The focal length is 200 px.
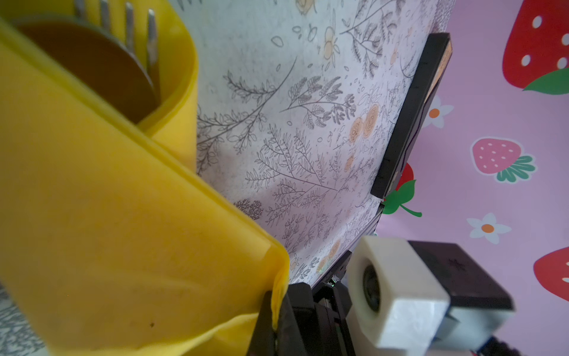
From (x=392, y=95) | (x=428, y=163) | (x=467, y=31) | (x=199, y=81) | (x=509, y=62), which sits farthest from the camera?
(x=428, y=163)

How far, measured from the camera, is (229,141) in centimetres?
10.6

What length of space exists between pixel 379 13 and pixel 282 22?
12.2 centimetres

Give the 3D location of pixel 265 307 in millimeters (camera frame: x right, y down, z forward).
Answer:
(-4, 46, 81)

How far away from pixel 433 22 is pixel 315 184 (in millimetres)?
297

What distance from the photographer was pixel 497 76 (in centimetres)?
36.1

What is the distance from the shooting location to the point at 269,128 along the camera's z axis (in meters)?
0.124

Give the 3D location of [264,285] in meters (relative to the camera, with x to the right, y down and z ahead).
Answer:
(-0.005, 0.042, 0.091)

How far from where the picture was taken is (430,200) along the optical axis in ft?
1.572

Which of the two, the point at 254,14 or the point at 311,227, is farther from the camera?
the point at 311,227

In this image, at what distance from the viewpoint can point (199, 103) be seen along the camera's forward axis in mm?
87

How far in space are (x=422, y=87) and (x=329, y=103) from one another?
243 mm

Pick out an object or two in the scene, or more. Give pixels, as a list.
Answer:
- napkin (107, 216)

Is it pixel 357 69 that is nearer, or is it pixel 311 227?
pixel 357 69

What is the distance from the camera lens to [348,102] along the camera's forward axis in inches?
7.36

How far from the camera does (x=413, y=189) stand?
500 mm

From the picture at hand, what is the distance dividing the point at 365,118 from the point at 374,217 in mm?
359

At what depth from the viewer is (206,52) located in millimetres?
82
